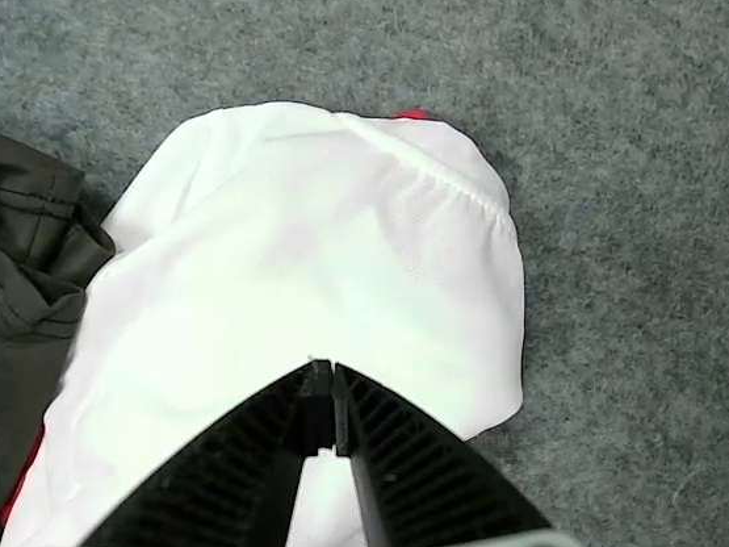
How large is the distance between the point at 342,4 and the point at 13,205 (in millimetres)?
153

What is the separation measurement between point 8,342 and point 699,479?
273mm

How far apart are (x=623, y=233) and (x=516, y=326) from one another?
2.73 inches

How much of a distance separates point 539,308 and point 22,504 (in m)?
0.219

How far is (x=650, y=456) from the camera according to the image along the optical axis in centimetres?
24.3

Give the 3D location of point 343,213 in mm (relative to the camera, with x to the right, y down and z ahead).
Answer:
(-7, -21, 212)

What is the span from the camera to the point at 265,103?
0.250 m

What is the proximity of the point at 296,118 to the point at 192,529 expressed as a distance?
180 mm

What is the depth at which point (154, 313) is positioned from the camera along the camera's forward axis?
0.217 metres

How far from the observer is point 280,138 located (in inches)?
8.90

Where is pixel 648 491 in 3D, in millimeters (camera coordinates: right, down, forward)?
(115, 88, 243)

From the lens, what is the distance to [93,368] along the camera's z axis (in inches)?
8.76

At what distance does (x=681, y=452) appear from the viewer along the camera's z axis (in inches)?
9.55

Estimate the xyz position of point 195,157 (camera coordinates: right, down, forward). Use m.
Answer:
(-0.068, -0.047, 0.241)

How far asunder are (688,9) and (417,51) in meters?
0.109

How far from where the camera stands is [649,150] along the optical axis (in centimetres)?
24.2

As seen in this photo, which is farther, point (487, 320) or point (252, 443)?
point (487, 320)

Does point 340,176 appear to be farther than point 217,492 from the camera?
Yes

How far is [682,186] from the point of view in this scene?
241 millimetres

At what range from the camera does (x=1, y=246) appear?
0.231 metres
